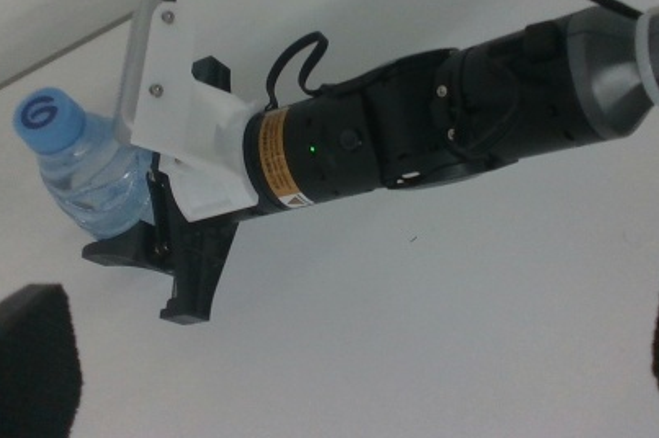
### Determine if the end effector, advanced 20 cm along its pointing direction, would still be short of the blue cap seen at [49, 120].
Yes.

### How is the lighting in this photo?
Dim and a bit grey

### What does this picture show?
A black and white robot arm with a gripper is at a clear plastic bottle with a blue cap on a plain pale surface.

